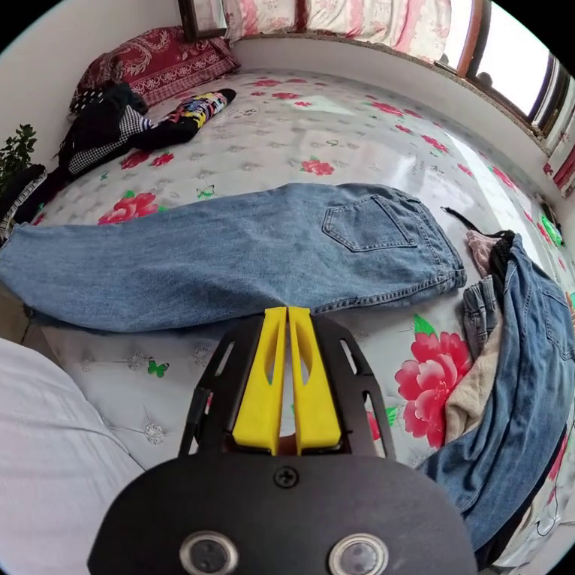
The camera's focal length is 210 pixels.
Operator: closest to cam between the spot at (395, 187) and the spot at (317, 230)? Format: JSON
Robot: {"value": "spot at (317, 230)"}
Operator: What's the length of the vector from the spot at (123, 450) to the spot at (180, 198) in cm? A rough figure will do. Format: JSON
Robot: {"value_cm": 56}
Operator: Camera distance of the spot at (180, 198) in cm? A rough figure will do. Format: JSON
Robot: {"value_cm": 48}
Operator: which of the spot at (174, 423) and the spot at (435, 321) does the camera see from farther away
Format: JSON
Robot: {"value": "spot at (435, 321)"}
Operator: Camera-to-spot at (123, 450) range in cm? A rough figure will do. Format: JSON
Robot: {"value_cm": 22}
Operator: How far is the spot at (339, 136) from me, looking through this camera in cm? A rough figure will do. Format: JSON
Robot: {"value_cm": 66}
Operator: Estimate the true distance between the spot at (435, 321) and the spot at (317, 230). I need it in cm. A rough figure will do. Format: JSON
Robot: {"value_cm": 29}
